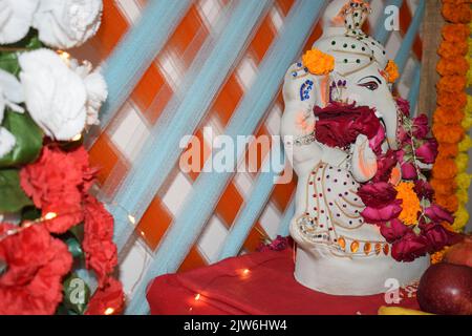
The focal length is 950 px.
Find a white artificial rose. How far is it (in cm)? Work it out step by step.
Location: (54, 93)
Opposite edges: (34, 50), (72, 137)
Apparent size = √((72 - 34)² + (137 - 50)²) = 95 px
Actual size ≈ 9.5 cm
Depth = focal length · actual size / apparent size = 950 · 9.5 / 95 = 95.0 cm
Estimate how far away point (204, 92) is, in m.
1.234
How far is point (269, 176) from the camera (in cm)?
135.3
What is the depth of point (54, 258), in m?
0.957
